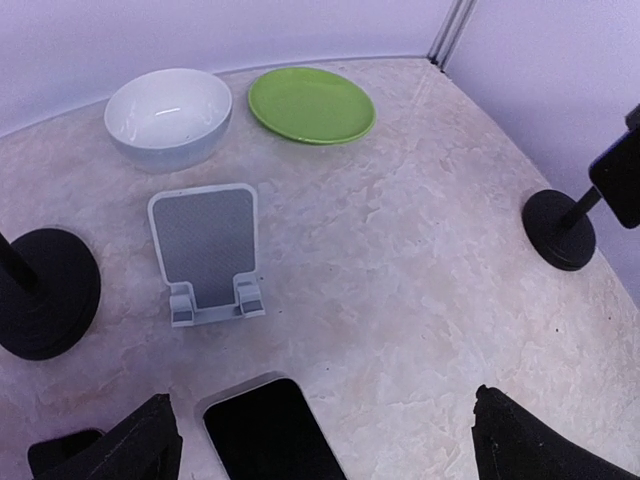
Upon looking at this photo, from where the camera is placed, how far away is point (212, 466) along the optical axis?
194mm

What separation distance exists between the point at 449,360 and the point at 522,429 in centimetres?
21.8

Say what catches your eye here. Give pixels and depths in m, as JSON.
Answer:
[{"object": "dark phone", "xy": [265, 433], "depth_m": 0.207}]

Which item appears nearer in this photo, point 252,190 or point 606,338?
point 252,190

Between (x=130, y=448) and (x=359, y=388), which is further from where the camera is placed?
(x=359, y=388)

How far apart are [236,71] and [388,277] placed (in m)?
0.353

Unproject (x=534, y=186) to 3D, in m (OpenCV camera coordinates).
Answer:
(0.300, -0.076, 0.432)

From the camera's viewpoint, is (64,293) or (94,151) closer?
(64,293)

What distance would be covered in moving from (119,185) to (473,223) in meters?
0.365

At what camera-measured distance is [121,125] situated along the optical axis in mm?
274

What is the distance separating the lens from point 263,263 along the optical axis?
285 millimetres

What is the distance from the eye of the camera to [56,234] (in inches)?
9.37

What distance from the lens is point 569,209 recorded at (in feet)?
1.207

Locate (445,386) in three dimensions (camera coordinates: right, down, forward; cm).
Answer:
(10.0, 11.8, 25.7)

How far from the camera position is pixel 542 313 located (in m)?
0.316

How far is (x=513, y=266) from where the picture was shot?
13.43 inches

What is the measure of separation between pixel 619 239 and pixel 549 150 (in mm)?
190

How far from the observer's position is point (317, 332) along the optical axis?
10.34 inches
